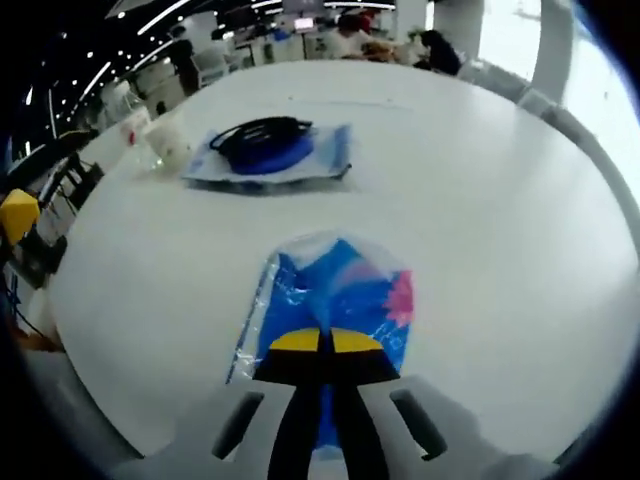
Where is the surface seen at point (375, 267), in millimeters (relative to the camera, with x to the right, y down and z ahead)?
(35, 22, 143)

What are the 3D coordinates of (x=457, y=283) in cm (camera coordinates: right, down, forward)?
(10.3, 3.7, 13.8)

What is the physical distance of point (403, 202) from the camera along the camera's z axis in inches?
7.34

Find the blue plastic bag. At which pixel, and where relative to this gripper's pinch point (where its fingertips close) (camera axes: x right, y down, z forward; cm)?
[335,291], offset (-0.5, -2.2, -0.5)

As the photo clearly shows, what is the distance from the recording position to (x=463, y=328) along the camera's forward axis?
11.8 cm

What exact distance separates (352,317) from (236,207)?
14.9 centimetres

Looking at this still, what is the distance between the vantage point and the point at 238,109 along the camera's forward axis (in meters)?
0.362

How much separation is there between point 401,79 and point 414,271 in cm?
59.9

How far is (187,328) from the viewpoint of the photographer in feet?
0.419

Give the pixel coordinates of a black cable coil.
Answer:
(263, 136)

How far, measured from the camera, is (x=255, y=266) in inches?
6.19

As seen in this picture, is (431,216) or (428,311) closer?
(428,311)

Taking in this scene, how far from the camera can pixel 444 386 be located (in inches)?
3.82

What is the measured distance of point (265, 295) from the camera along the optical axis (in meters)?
0.141

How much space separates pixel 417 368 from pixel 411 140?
0.264m

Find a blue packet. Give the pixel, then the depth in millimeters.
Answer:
(330, 150), 221 millimeters

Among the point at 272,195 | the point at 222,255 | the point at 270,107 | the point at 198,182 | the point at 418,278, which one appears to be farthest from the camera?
the point at 270,107

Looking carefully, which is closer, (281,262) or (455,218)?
(281,262)

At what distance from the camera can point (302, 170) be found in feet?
0.685

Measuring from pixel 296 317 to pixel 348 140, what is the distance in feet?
0.572

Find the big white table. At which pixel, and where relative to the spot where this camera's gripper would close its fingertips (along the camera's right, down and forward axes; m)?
(500,220), offset (0.177, -0.072, 0.041)
